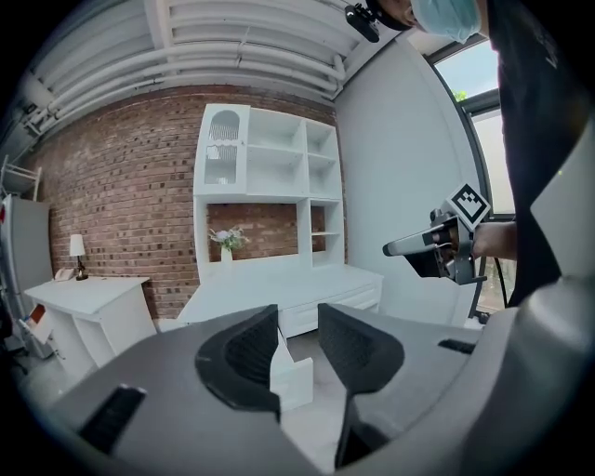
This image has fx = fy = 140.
Operator: From the camera, how far is the point at <304, 135>?
Robot: 929 mm
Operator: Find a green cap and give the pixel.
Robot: This photo doesn't show any green cap.
